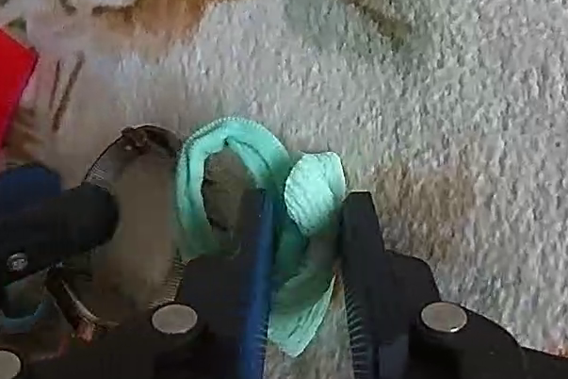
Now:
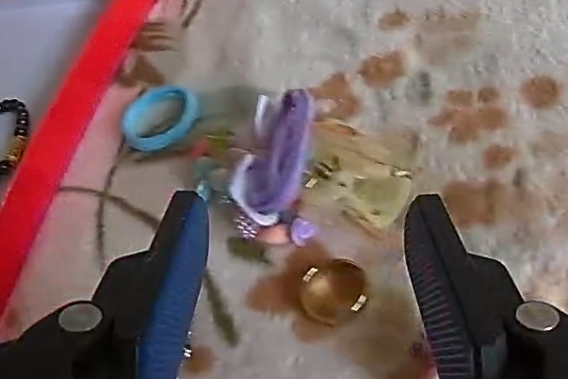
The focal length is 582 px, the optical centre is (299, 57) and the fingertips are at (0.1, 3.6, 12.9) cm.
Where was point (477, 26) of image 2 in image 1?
[464, 219]
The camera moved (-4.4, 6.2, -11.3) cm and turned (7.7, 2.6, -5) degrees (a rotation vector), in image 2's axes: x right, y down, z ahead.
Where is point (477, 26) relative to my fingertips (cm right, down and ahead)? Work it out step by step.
Same point in image 1: (464, 219)
Lens distortion: noticeable, but triangulation still works here
With the camera's turn undone = (464, 219) rotated by (-7.7, -2.6, 5) degrees = (425, 318)
Parallax in y = 318 - 26 = 292 px
Pixels from centre = 318 - 57 = 261 px
Depth = (focal length * move down - pixels from centre * move ahead) / parallax = (582 * 6.2 - 261 * (-11.3)) / 292 = (3608.4 - (-2949.3)) / 292 = 6557.7 / 292 = 22.5 cm
Right of the camera ~ 7.1 cm
Down from the camera ~ -1.2 cm
Offset = (right, down, depth) - fingertips = (7.1, -1.2, 22.5) - (0.1, 3.6, 12.9) = (7.0, -4.8, 9.6) cm
Would closing now pinch that exact spot? no
